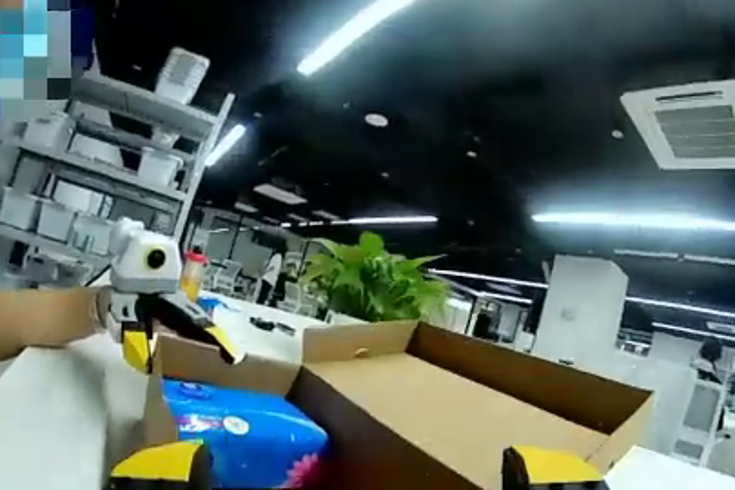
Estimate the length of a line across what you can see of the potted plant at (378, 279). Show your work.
True size ≈ 35.6 cm
Opposite edges: (307, 261), (446, 296)
Size in pixels = √((446 - 307)² + (296 - 261)²) = 143 px
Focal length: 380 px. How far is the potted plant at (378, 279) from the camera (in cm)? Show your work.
Depth = focal length · true size / size in pixels = 380 · 35.6 / 143 = 94.6 cm
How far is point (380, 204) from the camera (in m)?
5.520
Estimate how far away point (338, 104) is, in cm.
337.1
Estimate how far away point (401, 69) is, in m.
2.604
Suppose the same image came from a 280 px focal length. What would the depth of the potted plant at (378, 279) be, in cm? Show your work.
Depth = focal length · true size / size in pixels = 280 · 35.6 / 143 = 69.7 cm
